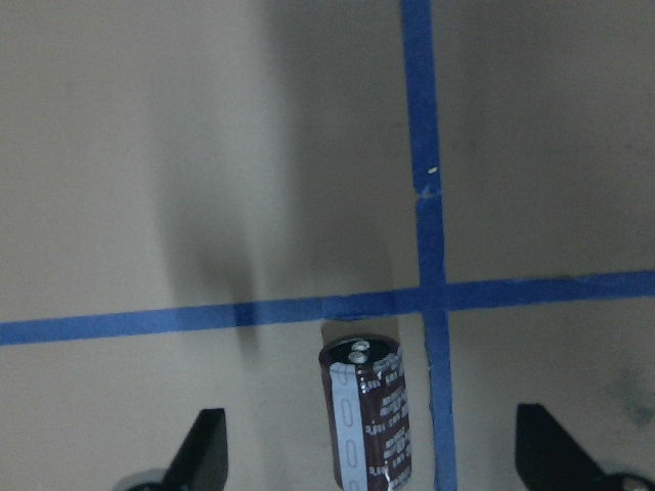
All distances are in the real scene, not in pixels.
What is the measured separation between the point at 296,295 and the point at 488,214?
0.256 ft

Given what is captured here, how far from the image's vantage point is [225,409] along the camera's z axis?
0.196m

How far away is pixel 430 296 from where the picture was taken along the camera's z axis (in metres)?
0.180

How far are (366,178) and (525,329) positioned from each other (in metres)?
0.084

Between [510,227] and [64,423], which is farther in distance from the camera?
[64,423]

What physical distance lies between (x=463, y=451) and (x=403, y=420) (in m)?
0.044

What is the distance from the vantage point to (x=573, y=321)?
179 mm

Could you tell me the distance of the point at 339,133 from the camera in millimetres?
170

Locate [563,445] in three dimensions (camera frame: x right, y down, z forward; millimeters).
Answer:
(58, 51, 119)

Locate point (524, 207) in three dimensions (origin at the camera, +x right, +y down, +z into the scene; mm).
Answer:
(70, -14, 171)

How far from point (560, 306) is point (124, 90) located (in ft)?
0.589

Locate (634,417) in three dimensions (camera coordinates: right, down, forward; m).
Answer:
(0.120, 0.069, 0.187)

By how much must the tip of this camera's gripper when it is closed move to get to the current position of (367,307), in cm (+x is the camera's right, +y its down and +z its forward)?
(0.2, -3.4, 2.2)

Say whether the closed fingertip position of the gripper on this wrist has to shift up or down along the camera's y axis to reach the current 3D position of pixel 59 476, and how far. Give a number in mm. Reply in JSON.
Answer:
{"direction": "down", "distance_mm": 44}

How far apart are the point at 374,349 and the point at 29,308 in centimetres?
13.9

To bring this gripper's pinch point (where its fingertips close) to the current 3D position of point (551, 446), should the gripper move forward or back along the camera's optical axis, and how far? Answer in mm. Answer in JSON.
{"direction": "back", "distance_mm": 39}

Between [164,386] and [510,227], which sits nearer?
[510,227]

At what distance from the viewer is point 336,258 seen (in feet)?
0.589

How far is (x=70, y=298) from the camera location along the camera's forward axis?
0.189 metres

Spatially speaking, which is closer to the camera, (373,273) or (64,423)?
(373,273)

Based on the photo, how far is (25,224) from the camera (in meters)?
0.183

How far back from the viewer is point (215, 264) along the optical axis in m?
0.183

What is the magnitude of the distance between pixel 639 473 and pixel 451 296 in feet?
0.359

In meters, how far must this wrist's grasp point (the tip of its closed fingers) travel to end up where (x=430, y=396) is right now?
0.040

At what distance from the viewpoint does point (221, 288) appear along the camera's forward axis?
18.5cm
